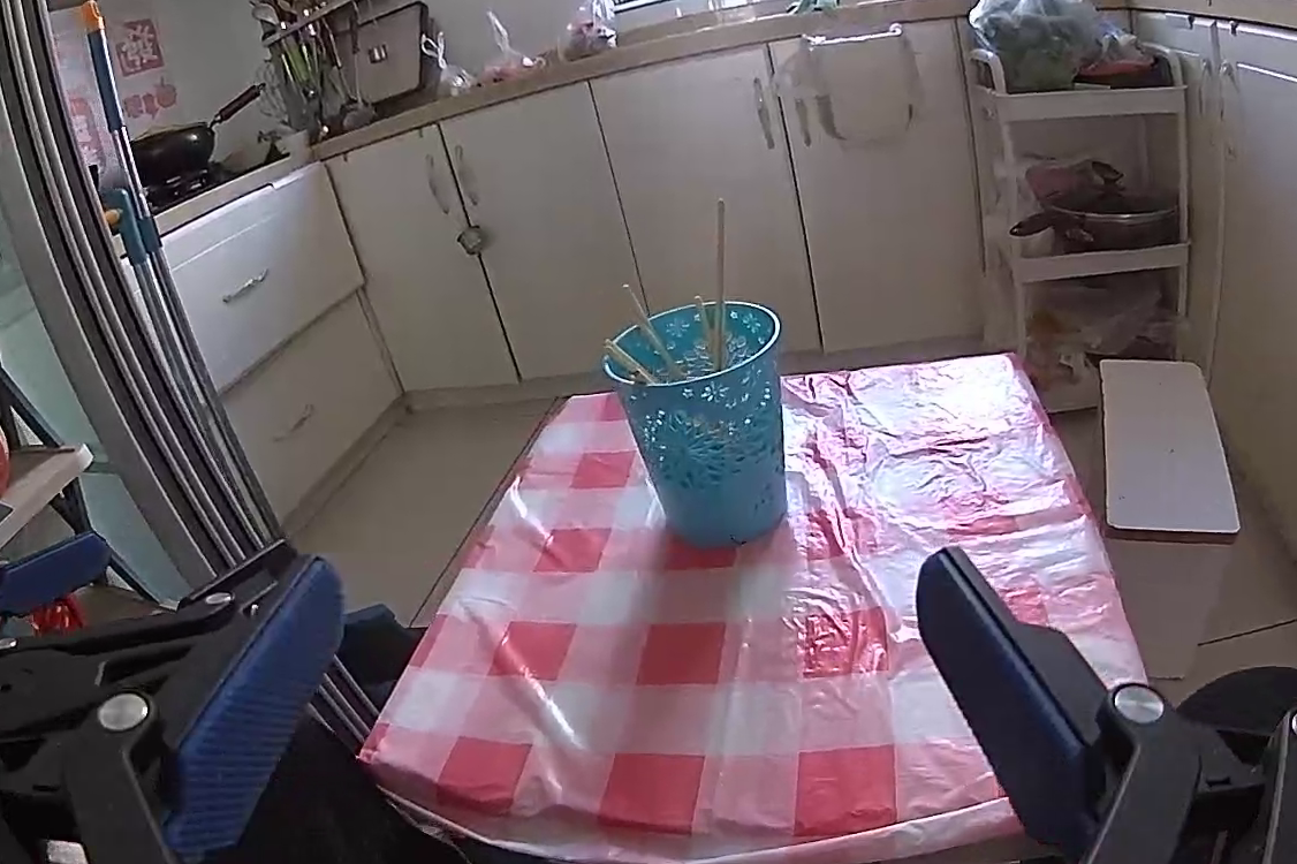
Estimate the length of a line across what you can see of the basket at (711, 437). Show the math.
True size ≈ 19.2 cm
Opposite edges: (690, 305), (698, 546)
Size in pixels = sqrt((698 - 690)^2 + (546 - 305)^2) = 241 px
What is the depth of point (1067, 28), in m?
0.84
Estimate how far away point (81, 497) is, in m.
0.45
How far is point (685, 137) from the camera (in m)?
1.36
